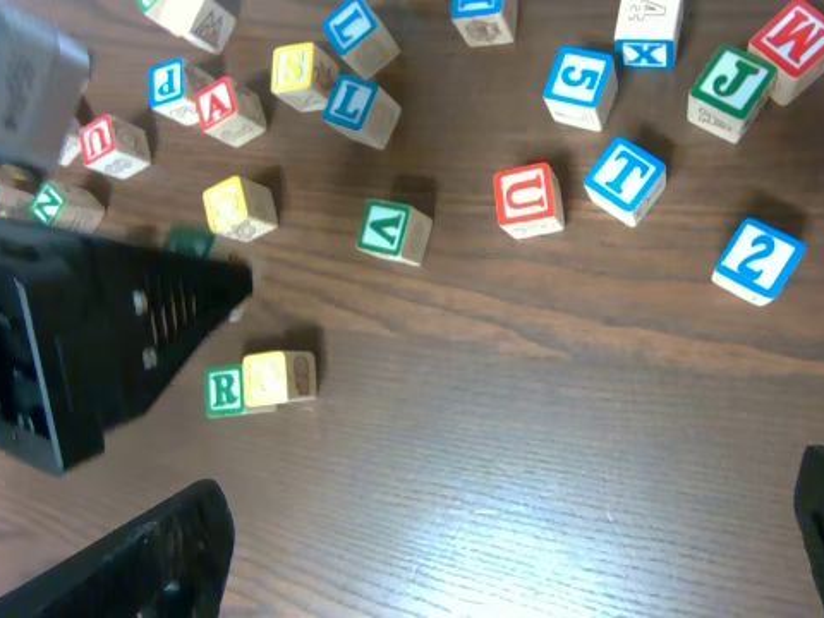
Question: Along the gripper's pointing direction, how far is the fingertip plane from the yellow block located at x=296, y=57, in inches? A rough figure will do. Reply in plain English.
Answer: Measured along the approach axis, the fingertips are short of the yellow block located at x=296, y=57 by 12 in.

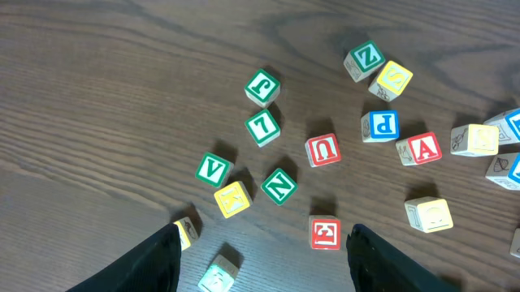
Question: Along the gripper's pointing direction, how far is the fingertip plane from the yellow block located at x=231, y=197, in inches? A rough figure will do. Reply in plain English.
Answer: Measured along the approach axis, the fingertips are short of the yellow block located at x=231, y=197 by 6 in.

